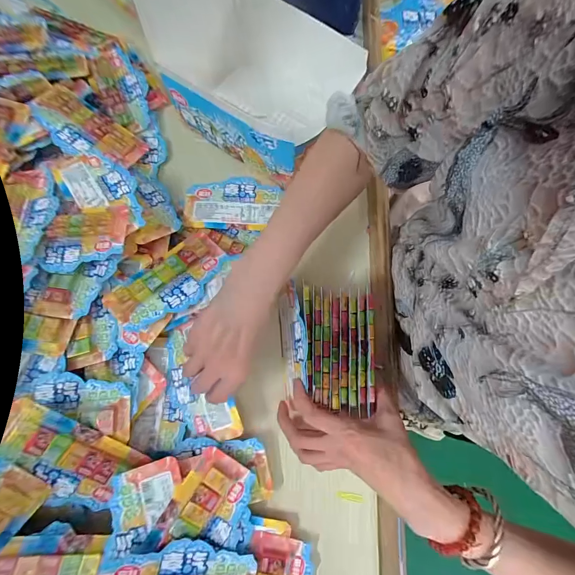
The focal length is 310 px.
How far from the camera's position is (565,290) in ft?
0.50

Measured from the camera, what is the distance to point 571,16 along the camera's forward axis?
160mm

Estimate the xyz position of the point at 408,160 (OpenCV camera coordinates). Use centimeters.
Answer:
(11.9, -12.5, 30.8)

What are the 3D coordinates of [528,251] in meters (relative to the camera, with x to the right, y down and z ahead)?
(0.130, -0.019, 0.170)

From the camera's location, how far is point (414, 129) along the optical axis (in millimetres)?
270

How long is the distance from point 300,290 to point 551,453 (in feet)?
0.78

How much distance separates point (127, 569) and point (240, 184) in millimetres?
436

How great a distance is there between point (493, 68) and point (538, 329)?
0.544 feet

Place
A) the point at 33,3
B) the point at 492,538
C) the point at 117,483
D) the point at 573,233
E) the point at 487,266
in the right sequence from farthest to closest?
1. the point at 33,3
2. the point at 117,483
3. the point at 492,538
4. the point at 487,266
5. the point at 573,233

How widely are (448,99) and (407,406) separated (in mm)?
337

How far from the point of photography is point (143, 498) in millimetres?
309

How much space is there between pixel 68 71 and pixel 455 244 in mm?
570

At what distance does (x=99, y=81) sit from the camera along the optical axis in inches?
18.04

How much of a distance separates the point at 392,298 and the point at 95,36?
600 mm

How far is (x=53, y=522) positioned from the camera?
0.31 meters

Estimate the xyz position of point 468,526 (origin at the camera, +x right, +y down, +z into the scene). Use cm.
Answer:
(14.9, 19.6, 25.7)

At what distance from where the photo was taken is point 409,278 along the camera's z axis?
366 mm

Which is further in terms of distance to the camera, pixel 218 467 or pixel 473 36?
pixel 218 467

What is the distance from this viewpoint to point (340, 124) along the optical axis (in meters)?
0.30

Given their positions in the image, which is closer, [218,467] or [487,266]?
[487,266]

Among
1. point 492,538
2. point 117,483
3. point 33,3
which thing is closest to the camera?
point 492,538

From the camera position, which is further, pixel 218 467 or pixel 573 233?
pixel 218 467

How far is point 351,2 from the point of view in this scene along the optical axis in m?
0.47
